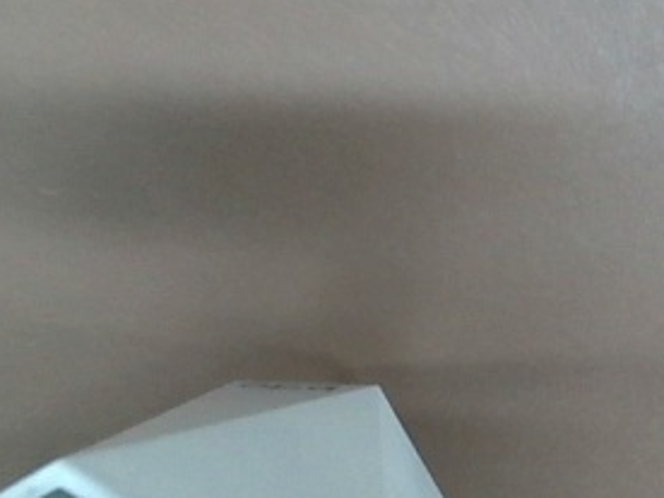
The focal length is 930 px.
**What's the camera depth reading for pixel [102, 451]?
[1] 15.2 cm
[2] 4.4 cm
[3] 2.4 cm
[4] 8.2 cm**
[1]

**distance camera pixel [434, 325]
[1] 22.8 cm
[2] 14.8 cm**
[1]

**Say the depth of pixel [121, 25].
[1] 22.9 cm
[2] 10.6 cm**
[1]

